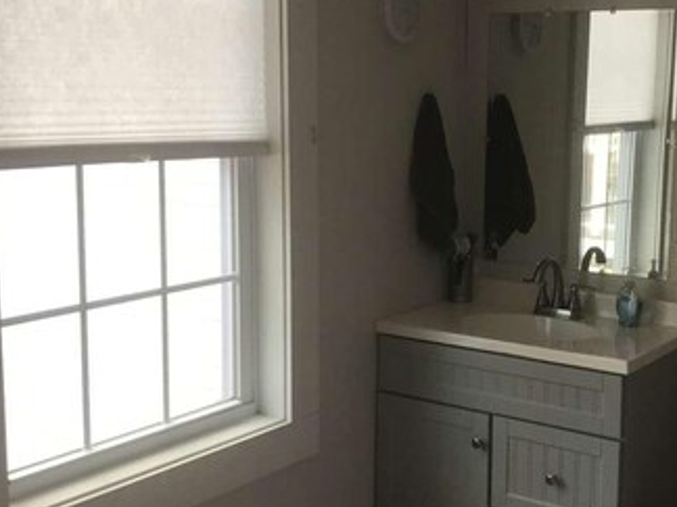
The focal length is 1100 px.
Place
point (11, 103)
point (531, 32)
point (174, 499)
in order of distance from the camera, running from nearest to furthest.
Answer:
1. point (11, 103)
2. point (174, 499)
3. point (531, 32)

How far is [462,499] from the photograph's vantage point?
298 cm

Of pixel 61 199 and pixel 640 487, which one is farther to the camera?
pixel 640 487

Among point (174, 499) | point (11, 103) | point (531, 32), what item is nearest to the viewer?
point (11, 103)

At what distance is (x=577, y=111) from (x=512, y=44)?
0.29m

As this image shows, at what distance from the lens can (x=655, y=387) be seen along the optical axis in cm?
279

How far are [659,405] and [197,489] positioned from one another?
3.94 ft

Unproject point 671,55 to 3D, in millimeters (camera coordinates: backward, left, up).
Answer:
(-2924, -906, 541)

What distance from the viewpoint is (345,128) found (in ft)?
9.50

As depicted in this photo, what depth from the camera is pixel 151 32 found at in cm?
237

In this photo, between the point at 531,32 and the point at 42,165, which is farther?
the point at 531,32

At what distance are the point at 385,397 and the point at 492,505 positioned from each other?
426mm

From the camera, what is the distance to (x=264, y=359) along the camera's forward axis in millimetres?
2809

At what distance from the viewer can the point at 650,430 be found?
2.79m

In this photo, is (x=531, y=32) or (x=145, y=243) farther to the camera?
(x=531, y=32)

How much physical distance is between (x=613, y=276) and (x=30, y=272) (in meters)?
1.63

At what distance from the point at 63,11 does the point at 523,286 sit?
1.64 meters

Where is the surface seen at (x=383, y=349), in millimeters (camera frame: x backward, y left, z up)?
(-3079, -127, -269)

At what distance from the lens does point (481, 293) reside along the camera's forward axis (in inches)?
132

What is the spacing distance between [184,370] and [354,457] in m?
0.66

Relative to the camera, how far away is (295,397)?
9.22ft

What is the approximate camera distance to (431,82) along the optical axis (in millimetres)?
3191

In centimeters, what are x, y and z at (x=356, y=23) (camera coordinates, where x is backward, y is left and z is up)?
(-289, -5, 60)
